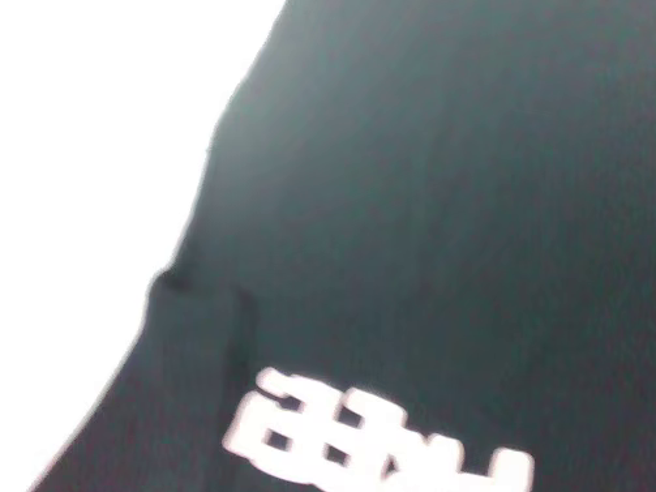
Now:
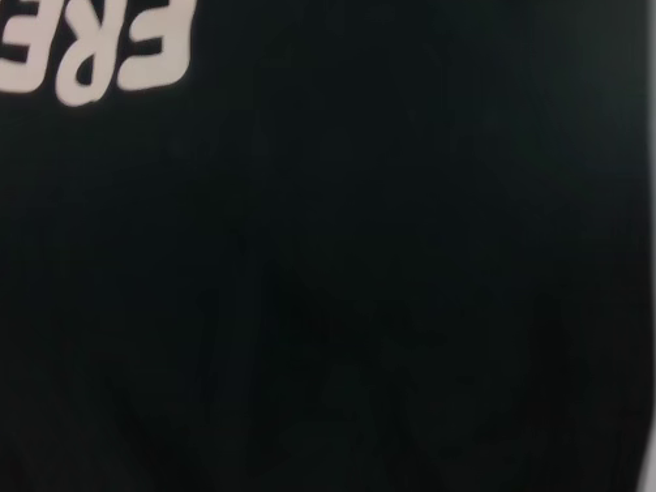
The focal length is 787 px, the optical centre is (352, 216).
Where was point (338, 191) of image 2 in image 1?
out of view
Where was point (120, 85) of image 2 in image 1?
out of view
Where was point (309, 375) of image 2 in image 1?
out of view
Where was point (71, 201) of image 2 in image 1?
out of view
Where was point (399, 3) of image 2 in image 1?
out of view
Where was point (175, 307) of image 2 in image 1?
out of view
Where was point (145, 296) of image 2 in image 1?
out of view
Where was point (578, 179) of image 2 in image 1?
out of view
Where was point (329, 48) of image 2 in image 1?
out of view
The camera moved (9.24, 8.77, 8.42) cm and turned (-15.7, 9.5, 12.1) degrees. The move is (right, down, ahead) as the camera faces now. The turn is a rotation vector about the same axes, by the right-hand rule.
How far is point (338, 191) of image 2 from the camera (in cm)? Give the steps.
In image 1: out of view, so can't triangulate
Depth by eye ~ 25.0 cm
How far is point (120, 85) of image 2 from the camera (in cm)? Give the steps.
In image 1: out of view, so can't triangulate
Depth by eye ~ 31.1 cm
